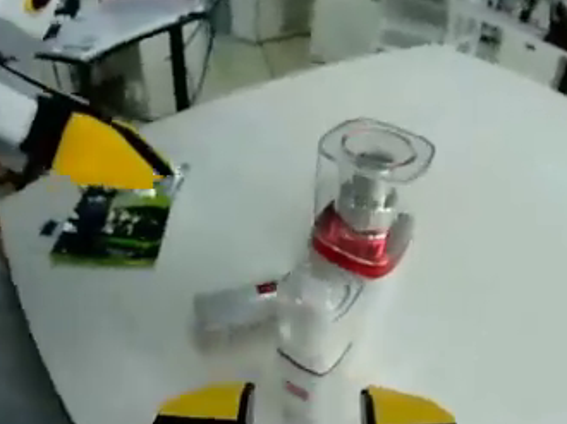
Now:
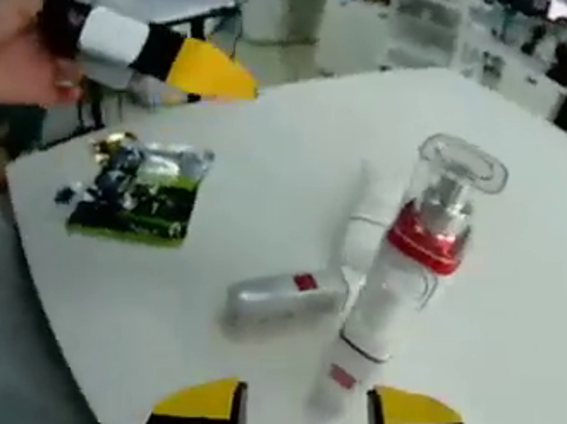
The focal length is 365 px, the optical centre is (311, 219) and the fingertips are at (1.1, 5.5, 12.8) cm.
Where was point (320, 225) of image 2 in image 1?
[292, 225]
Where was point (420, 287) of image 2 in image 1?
[340, 296]
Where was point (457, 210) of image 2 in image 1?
[381, 204]
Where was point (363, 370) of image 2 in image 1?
[309, 383]
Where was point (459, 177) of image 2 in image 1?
[372, 170]
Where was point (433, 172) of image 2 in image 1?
[344, 169]
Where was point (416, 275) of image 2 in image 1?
[338, 283]
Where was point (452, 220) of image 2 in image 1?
[377, 216]
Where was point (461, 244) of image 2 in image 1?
[394, 239]
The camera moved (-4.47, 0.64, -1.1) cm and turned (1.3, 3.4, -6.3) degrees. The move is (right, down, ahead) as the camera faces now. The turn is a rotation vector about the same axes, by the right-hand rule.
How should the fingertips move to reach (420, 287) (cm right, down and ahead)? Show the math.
In image 1: (340, 296)
Lens distortion: small
Without the rotation = (340, 296) rotated by (-1.3, -3.4, 6.3) degrees = (309, 306)
Shift in x = 309 − 420 = -111 px
Pixels from centre = 309 − 311 = -2 px
Depth = (focal length × move right − pixels from centre × move ahead) ÷ shift = (365 × (-4.47) − (-2) × (-1.1)) ÷ (-111) = (-1631.55 − 2.2) ÷ (-111) = -1633.75 ÷ (-111) = 14.7 cm
Right of the camera ≈ 4.6 cm
Down from the camera ≈ 2.9 cm
From the fingertips = (right, down, depth) − fingertips = (4.6, 2.9, 14.7) − (1.1, 5.5, 12.8) = (3.5, -2.6, 1.9) cm
Between the fingers? no
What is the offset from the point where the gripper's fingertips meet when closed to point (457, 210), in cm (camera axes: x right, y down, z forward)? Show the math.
In image 1: (381, 204)
Lens distortion: too large to triangulate
Depth ≈ 14.4 cm
Right of the camera ≈ 6.1 cm
Down from the camera ≈ -0.4 cm
From the fingertips = (right, down, depth) − fingertips = (6.1, -0.4, 14.4) − (1.1, 5.5, 12.8) = (5.0, -5.9, 1.6) cm
Between the fingers? no
